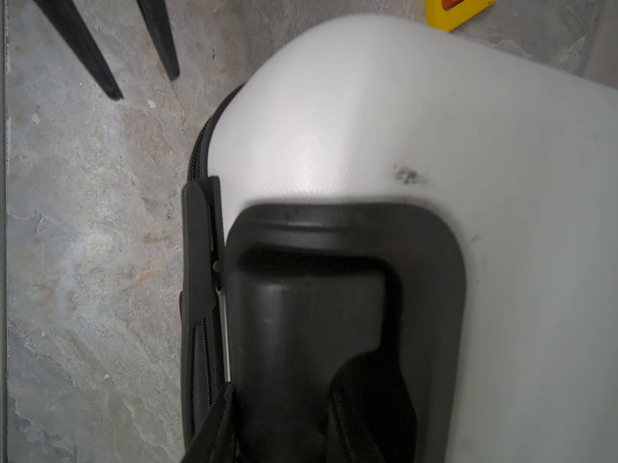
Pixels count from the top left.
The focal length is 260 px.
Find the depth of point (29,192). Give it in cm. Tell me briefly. From the lens, point (29,192) is about 24.7 centimeters away.
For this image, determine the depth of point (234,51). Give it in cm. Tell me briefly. Point (234,51) has a depth from the camera of 29.8 centimeters.
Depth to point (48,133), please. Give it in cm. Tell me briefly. Point (48,133) sits 24.8 centimeters from the camera.
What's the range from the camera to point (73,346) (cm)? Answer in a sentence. The distance between the camera and point (73,346) comes out to 27.5 centimeters.
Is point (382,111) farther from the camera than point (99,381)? Nope
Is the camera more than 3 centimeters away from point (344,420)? Yep
